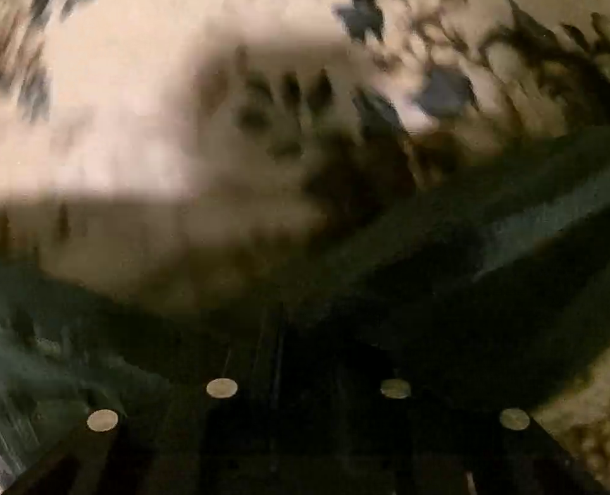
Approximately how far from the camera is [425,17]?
278 mm

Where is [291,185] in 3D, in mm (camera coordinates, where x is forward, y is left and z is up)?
(289, 10, 47)

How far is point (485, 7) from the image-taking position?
278 millimetres

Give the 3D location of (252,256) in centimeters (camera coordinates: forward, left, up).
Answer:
(29.2, 4.0, -0.7)

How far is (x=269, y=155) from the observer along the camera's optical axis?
0.29 metres

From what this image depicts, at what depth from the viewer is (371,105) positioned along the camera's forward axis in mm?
285

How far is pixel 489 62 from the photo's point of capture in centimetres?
28.4

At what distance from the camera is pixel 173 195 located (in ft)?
0.95

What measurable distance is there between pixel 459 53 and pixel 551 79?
102 millimetres

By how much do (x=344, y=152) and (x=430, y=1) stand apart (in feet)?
0.54

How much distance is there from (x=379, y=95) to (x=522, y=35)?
168 mm

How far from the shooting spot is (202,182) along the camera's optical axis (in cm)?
28.8

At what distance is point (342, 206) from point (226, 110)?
0.384 ft

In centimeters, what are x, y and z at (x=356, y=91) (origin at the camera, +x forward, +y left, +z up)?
(28.4, -4.1, 12.2)

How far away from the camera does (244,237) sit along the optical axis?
0.955 ft

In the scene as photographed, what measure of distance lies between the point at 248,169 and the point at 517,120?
0.776 ft

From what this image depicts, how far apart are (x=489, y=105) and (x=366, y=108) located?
0.11 m

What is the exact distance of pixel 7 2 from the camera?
11.99 inches
